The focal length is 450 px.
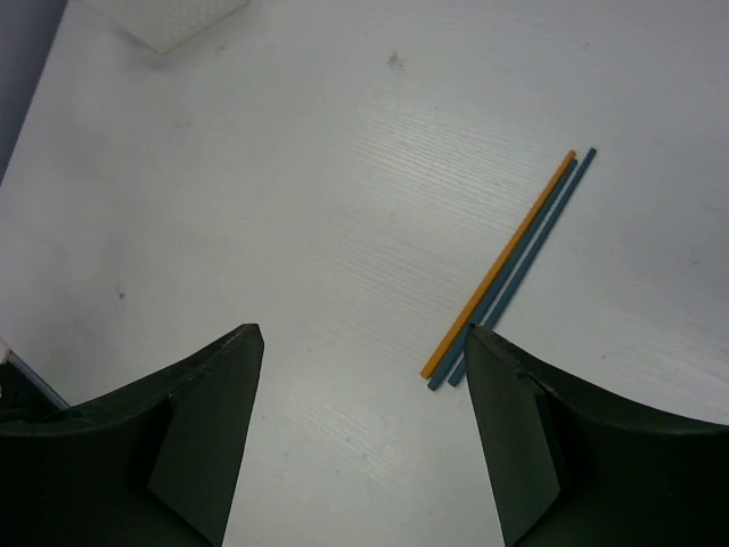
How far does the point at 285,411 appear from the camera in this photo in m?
0.371

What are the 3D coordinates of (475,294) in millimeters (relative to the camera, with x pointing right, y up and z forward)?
(81, -16, 315)

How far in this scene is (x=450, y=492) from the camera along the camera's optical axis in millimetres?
310

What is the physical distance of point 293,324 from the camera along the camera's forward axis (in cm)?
37.7

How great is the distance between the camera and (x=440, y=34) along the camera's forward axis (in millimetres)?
351

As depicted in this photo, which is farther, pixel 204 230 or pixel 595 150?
pixel 204 230

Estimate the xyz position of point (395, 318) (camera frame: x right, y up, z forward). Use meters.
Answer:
(0.027, -0.035, 0.340)

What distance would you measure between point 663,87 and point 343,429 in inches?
12.75

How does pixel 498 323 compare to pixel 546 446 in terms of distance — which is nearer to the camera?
pixel 546 446

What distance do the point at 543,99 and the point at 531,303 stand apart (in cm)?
14.4

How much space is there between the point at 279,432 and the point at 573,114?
328mm

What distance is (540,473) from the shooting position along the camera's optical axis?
0.083 m

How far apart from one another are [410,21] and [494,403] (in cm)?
34.6

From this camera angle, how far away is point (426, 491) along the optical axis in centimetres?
31.7

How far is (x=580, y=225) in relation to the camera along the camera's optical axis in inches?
11.63

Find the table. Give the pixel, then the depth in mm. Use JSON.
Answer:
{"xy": [285, 171], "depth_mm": 397}

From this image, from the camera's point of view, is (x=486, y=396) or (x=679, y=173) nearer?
(x=486, y=396)

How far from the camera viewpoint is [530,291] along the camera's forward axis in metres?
0.304
